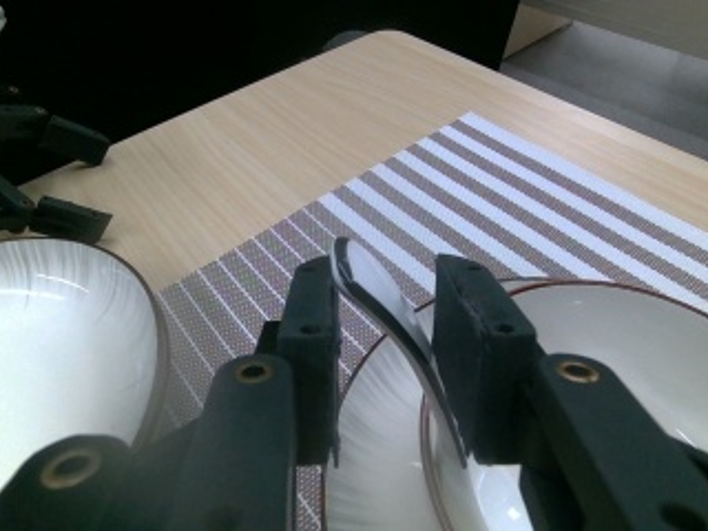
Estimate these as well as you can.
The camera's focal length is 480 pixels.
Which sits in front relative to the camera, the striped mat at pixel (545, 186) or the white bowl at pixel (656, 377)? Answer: white bowl
